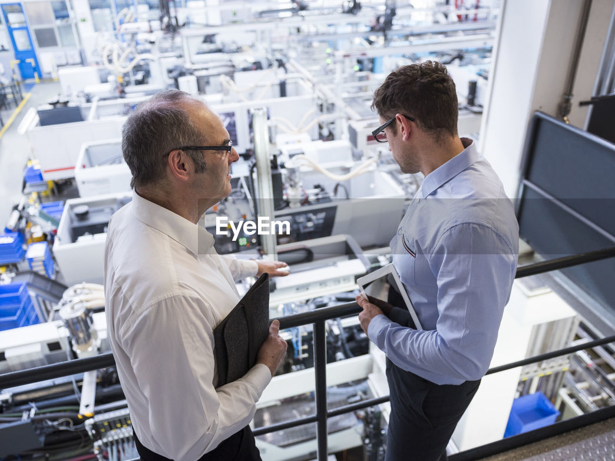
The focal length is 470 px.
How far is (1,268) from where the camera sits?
6.37m

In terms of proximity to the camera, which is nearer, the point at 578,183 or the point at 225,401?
the point at 225,401

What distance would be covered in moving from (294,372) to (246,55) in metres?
8.62

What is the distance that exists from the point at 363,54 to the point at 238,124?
260cm

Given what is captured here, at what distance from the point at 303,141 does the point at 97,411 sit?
3742 mm

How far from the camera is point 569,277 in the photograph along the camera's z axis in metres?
3.21

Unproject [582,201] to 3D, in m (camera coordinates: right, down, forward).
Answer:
(1.72, -0.18, 2.93)

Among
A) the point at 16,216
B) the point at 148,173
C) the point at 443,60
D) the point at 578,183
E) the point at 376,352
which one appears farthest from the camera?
the point at 443,60

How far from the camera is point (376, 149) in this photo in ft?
18.0

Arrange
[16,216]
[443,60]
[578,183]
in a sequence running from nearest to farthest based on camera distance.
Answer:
1. [578,183]
2. [16,216]
3. [443,60]

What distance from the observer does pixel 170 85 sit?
28.9ft

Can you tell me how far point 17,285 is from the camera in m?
4.59

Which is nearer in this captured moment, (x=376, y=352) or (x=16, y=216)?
(x=376, y=352)

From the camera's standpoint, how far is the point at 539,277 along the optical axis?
3.39 m

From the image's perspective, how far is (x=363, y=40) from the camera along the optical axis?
10.3 metres

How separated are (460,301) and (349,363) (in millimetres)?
2845

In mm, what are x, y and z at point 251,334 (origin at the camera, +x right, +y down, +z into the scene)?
(-136, 250, 1140)

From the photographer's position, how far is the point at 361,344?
4004 millimetres

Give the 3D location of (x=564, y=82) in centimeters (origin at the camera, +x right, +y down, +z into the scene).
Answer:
(171, -98, 310)

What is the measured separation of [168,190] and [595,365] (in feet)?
14.3

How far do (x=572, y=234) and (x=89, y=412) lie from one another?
3.21m

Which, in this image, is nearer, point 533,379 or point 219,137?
point 219,137

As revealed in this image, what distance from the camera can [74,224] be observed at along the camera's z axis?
5537 mm
